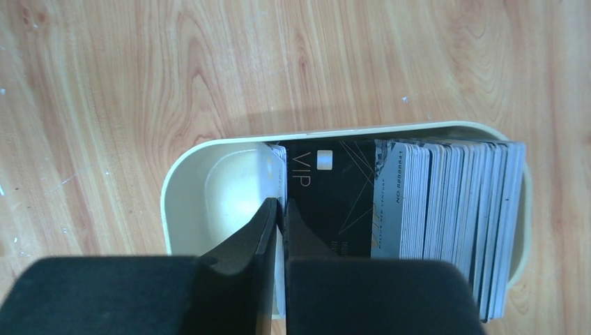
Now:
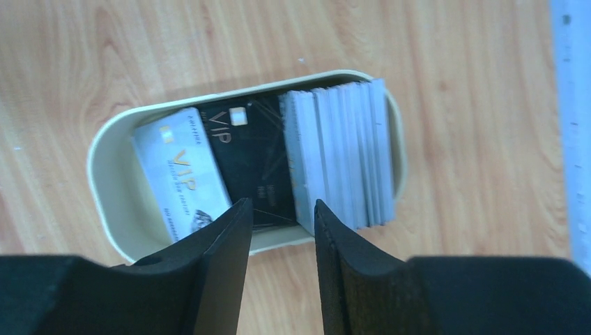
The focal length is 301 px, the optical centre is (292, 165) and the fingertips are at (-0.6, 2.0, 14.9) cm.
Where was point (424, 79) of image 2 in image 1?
[563, 128]
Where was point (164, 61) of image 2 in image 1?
[251, 94]
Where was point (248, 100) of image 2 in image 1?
[339, 143]
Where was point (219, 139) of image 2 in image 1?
[299, 181]
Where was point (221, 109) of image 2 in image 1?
[308, 149]
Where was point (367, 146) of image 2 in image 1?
[487, 225]
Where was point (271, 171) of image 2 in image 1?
[350, 226]
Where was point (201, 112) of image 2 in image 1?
[287, 151]
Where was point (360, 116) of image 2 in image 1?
[485, 186]
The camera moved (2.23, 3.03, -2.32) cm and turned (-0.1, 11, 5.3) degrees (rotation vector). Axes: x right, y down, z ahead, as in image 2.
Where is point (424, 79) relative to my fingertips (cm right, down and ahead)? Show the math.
Match in image 1: (563, 128)
Lens distortion: small
Without the rotation = (563, 128) rotated by (0.1, -11, -5.3) degrees = (469, 113)
Parallax in x = 469 − 424 = 45 px
Pixels from centre = 469 − 292 = 177 px
Depth = (focal length × move right − pixels from centre × move ahead) / parallax = (301 × 2.23 − 177 × (-2.32)) / 45 = (671.23 − (-410.64)) / 45 = 1081.87 / 45 = 24.0 cm
Right of the camera = (x − centre x) × depth / focal length = (424 − 292) × 24.0 / 301 = 10.5 cm
Down from the camera = (y − centre y) × depth / focal length = (79 − 165) × 24.0 / 301 = -6.9 cm
From the fingertips = (right, down, depth) − fingertips = (10.5, -6.9, 24.0) − (-0.6, 2.0, 14.9) = (11.1, -8.9, 9.1) cm
Would closing now pinch that exact spot? no
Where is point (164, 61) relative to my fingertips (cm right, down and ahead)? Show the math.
Match in image 1: (251, 94)
Lens distortion: small
Without the rotation = (251, 94) rotated by (0.1, -11, -5.3) degrees = (183, 97)
Parallax in y = 97 − 61 = 36 px
Pixels from centre = 97 − 165 = -68 px
Depth = (focal length × move down − pixels from centre × move ahead) / parallax = (301 × 3.03 − (-68) × (-2.32)) / 36 = (912.03 − 157.76) / 36 = 754.27 / 36 = 21.0 cm
Right of the camera = (x − centre x) × depth / focal length = (164 − 292) × 21.0 / 301 = -8.9 cm
Down from the camera = (y − centre y) × depth / focal length = (61 − 165) × 21.0 / 301 = -7.3 cm
From the fingertips = (right, down, depth) − fingertips = (-8.9, -7.3, 21.0) − (-0.6, 2.0, 14.9) = (-8.3, -9.3, 6.1) cm
Would closing now pinch that exact spot? no
